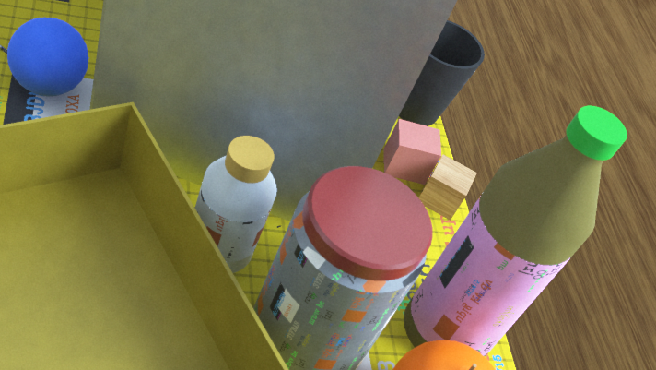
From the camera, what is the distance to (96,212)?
58.7 cm

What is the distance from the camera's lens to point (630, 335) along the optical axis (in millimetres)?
965

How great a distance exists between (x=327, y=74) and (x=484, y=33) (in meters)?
0.913

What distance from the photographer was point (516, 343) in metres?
1.193

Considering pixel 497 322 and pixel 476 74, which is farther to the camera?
pixel 476 74

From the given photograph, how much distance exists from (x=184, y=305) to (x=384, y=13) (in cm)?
23.4

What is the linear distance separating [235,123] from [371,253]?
17.4 cm

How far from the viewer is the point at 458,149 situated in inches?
56.62

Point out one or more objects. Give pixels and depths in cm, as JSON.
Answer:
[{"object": "block", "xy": [412, 151], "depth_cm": 68.8}, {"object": "ball", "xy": [47, 56], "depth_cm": 60.8}, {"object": "bottle", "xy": [516, 237], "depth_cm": 49.5}]

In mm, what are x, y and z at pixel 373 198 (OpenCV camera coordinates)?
(27, 8, 491)

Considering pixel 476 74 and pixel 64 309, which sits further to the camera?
pixel 476 74

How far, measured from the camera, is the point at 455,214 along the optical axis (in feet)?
2.307

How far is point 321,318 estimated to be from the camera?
1.614ft

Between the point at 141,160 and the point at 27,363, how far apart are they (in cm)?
16.0

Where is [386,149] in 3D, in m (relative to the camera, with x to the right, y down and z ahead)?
(0.051, -0.030, 0.721)

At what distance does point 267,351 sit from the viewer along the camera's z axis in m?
0.485

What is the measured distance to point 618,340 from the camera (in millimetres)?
984
